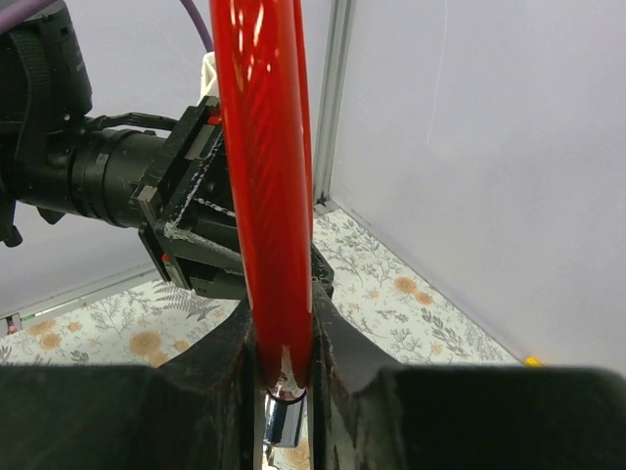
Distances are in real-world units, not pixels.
Work out how far the point at [165, 59] is from the point at [481, 156].
483 mm
Estimate how far from the lens the point at [354, 323] is.
697 mm
Checking: how far is the point at [481, 156] from my camera right now?
626 mm
From the camera's point of view, is the point at [405, 79] or the point at [537, 131] farther away?
The point at [405, 79]
